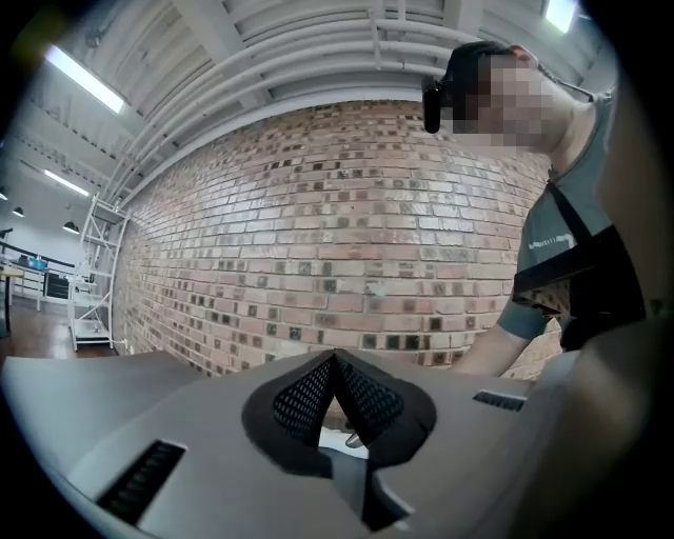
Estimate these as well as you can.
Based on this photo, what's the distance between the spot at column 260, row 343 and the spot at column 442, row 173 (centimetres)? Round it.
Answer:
108 centimetres
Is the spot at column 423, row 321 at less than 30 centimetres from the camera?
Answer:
Nope
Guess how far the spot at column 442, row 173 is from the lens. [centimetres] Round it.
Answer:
58 centimetres
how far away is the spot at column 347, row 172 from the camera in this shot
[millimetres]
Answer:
652 millimetres
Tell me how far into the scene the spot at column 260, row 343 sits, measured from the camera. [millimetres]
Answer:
560 millimetres
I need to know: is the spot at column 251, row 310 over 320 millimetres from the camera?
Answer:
Yep
